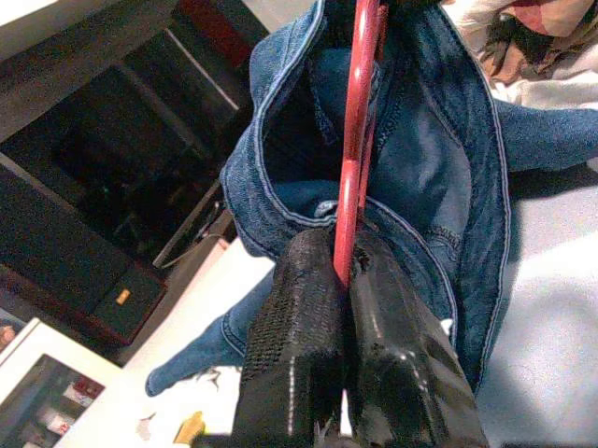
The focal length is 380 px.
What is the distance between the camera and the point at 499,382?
204mm

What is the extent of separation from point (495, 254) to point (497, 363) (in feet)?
0.199

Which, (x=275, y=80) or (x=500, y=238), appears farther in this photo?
(x=500, y=238)

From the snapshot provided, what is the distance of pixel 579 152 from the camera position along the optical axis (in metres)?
0.226

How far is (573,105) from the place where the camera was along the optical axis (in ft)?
0.987

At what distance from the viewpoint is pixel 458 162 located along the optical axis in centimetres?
21.6

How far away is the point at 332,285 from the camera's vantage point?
6.9cm

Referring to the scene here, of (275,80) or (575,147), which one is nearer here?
(275,80)

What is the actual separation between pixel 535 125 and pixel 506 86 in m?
0.182

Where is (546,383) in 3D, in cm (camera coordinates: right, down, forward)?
(12.1, 7.9, 18.8)

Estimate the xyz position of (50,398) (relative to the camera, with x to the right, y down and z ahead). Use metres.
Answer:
(-0.722, 0.498, 1.090)

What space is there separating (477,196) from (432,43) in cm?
8.7

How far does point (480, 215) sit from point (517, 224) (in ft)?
0.234

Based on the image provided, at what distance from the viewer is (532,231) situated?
0.255m

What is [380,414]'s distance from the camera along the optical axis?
0.060 meters

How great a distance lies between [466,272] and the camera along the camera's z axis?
225mm

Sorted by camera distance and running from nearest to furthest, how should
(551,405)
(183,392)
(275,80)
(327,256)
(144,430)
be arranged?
(327,256) → (275,80) → (551,405) → (183,392) → (144,430)

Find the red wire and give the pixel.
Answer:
(354, 140)
